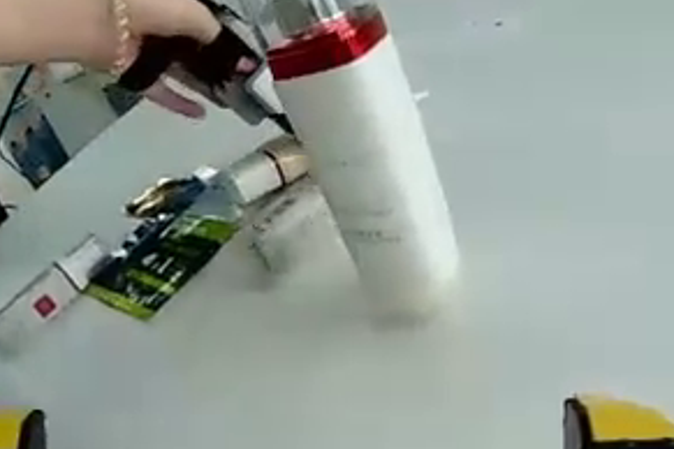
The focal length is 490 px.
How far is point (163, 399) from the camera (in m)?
0.223
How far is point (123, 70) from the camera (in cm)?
27.4
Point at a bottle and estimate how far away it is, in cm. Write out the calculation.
Pixel: (350, 109)
Edges: (303, 142), (411, 99)
Size in the image = sqrt((411 - 303)^2 + (142 - 99)^2) = 116 px
Actual size: about 4.1 cm
Distance = focal length * actual size / size in the image = 490 * 4.1 / 116 = 17.3 cm
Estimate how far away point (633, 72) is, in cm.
29.7
